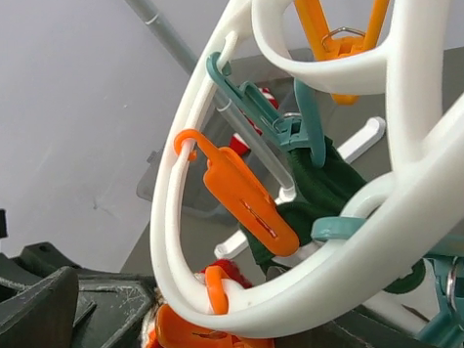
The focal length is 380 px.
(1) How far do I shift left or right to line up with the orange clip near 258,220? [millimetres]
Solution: 39mm right.
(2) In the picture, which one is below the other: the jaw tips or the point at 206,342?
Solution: The point at 206,342.
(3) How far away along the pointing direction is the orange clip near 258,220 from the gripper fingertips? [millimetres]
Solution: 33mm.
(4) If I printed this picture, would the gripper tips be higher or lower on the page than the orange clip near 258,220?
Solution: Lower.
